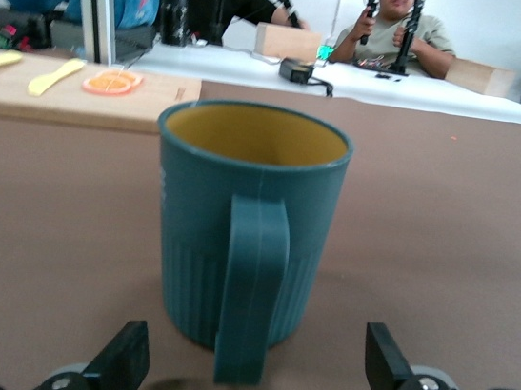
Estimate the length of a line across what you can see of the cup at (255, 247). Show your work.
Actual size: about 12.7 cm
Endpoints: (255, 103), (255, 383)
Size in the image = 383 - 103 = 280 px
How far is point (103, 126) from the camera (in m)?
0.383
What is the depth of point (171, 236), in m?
0.147
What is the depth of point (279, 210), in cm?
12.2
